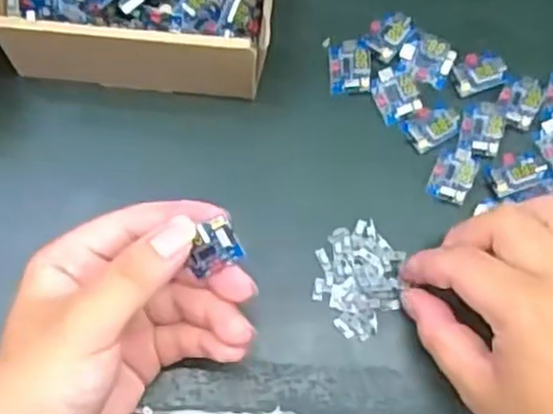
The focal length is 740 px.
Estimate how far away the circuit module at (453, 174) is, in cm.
40.1
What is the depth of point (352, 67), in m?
0.411
